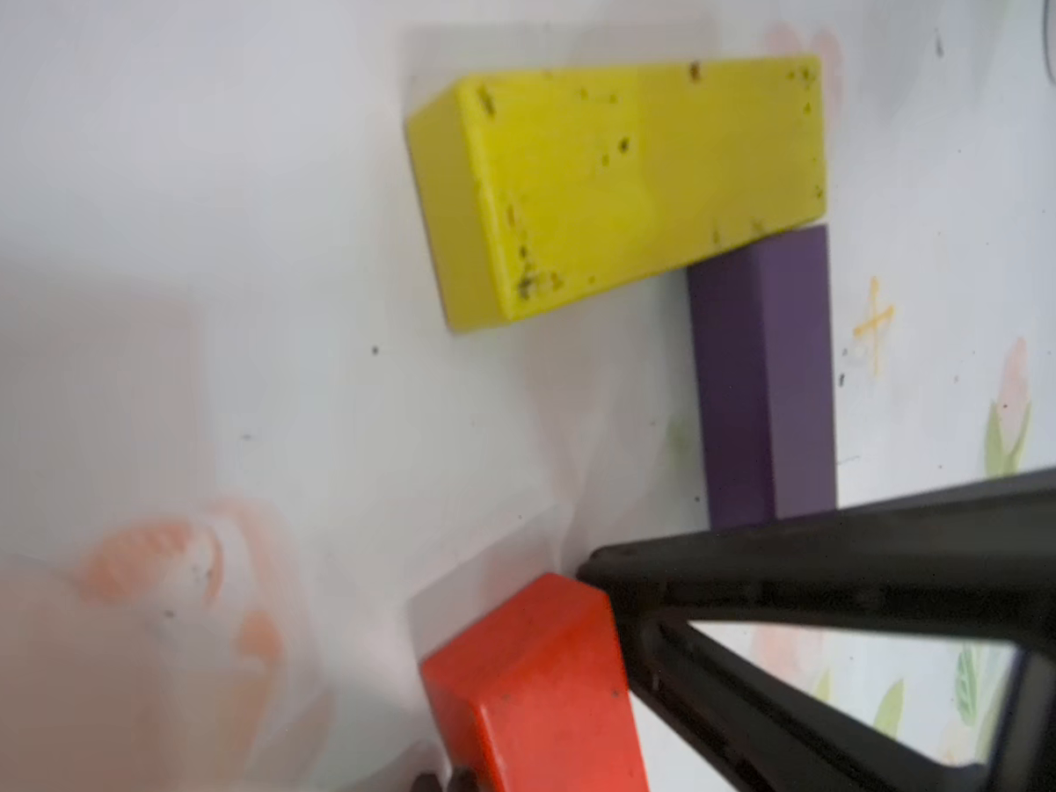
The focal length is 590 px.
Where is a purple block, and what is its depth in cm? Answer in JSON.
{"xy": [759, 287], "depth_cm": 11.0}
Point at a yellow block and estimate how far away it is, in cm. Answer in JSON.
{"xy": [588, 177], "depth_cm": 8.4}
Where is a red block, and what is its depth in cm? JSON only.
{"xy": [530, 697], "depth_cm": 9.0}
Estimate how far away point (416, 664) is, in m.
0.095
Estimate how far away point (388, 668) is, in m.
0.093
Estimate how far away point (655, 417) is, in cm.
12.1
